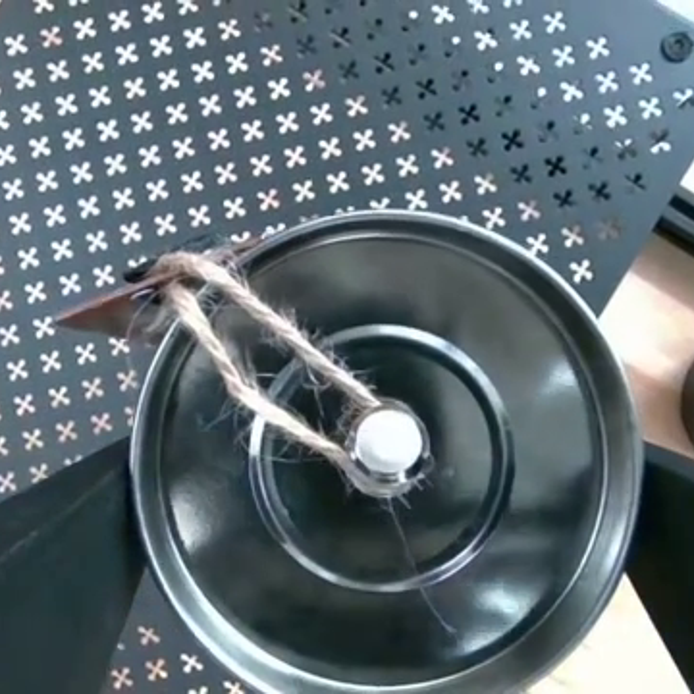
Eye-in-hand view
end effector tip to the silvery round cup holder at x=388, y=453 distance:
2.0cm
